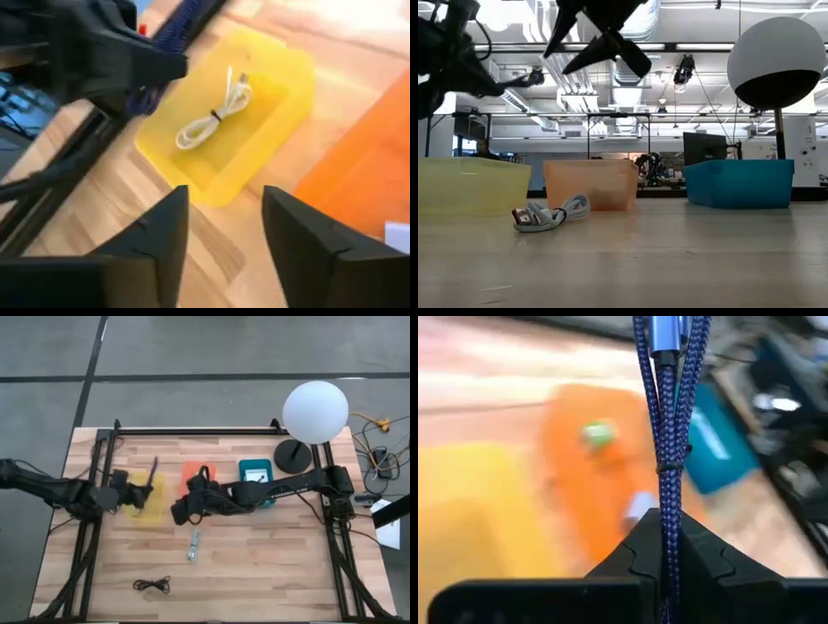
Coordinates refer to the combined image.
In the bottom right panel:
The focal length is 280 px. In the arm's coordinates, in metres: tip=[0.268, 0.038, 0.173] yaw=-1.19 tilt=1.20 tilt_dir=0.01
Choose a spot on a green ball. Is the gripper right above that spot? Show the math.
Green ball: pixel (595, 434)
Spot straight below the gripper: (498, 610)
Error right in the picture ≈ 0.045 m
Error up in the picture ≈ 0.212 m
Picture right, in the arm's axes = (cos(yaw), sin(yaw)) = (cos(-1.19), sin(-1.19)) = (0.372, -0.928)
Picture up, in the arm's axes = (-sin(yaw), cos(yaw)) = (0.928, 0.372)
Move = error right * picture right + error up * picture up = 0.045 * (0.372, -0.928) + 0.212 * (0.928, 0.372) = (0.213, 0.037) m
Goal = tip + move = (0.268, 0.038) + (0.213, 0.037) = (0.481, 0.075) m
Length of the move = sqrt(0.213^2 + 0.037^2) = 0.216 m
Lined up (within 0.02 m)? 0.216 >= 0.02, so no
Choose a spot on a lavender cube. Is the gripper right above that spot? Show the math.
Lavender cube: pixel (640, 501)
Spot straight below the gripper: (498, 610)
Error right in the picture ≈ 0.111 m
Error up in the picture ≈ 0.133 m
Picture right, in the arm's axes = (cos(yaw), sin(yaw)) = (cos(-1.19), sin(-1.19)) = (0.372, -0.928)
Picture up, in the arm's axes = (-sin(yaw), cos(yaw)) = (0.928, 0.372)
Move = error right * picture right + error up * picture up = 0.111 * (0.372, -0.928) + 0.133 * (0.928, 0.372) = (0.165, -0.054) m
Goal = tip + move = (0.268, 0.038) + (0.165, -0.054) = (0.433, -0.016) m
Length of the move = sqrt(0.165^2 + (-0.054)^2) = 0.174 m
Lined up (within 0.02 m)? 0.174 >= 0.02, so no
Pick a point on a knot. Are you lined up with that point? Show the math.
Knot: pixel (666, 467)
Spot straight below the gripper: (498, 610)
Error right in the picture ≈ -0.024 m (as if seen from straight overhead; perspective puts the point's pixel right of the landing spot)
Error up in the picture ≈ -0.001 m
Picture right, in the arm's axes = (cos(yaw), sin(yaw)) = (cos(-1.19), sin(-1.19)) = (0.372, -0.928)
Picture up, in the arm's axes = (-sin(yaw), cos(yaw)) = (0.928, 0.372)
Move = error right * picture right + error up * picture up = -0.024 * (0.372, -0.928) + (-0.001) * (0.928, 0.372) = (-0.010, 0.022) m
Goal = tip + move = (0.268, 0.038) + (-0.010, 0.022) = (0.258, 0.060) m
Length of the move = sqrt((-0.010)^2 + 0.022^2) = 0.024 m
Lined up (within 0.02 m)? 0.024 >= 0.02, so no
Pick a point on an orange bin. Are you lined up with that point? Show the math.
Orange bin: pixel (604, 478)
Spot straight below the gripper: (498, 610)
Error right in the picture ≈ 0.076 m
Error up in the picture ≈ 0.166 m
Picture right, in the arm's axes = (cos(yaw), sin(yaw)) = (cos(-1.19), sin(-1.19)) = (0.372, -0.928)
Picture up, in the arm's axes = (-sin(yaw), cos(yaw)) = (0.928, 0.372)
Move = error right * picture right + error up * picture up = 0.076 * (0.372, -0.928) + 0.166 * (0.928, 0.372) = (0.182, -0.009) m
Goal = tip + move = (0.268, 0.038) + (0.182, -0.009) = (0.450, 0.029) m
Length of the move = sqrt(0.182^2 + (-0.009)^2) = 0.182 m
Lined up (within 0.02 m)? 0.182 >= 0.02, so no
